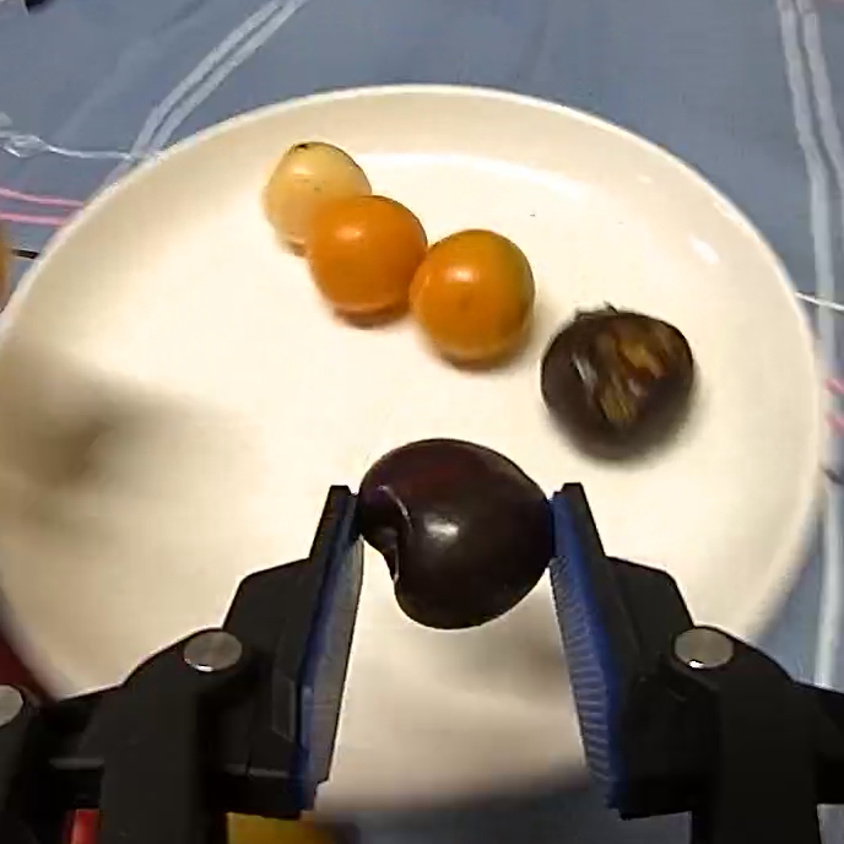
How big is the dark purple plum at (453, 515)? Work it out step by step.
Real size ≈ 3.1 cm
Endpoints: (416, 441), (504, 614)
Size in the image = √((504 - 416)² + (614 - 441)²) = 194 px
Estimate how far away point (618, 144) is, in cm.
27.0
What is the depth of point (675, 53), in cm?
36.4
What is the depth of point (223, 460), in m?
0.218
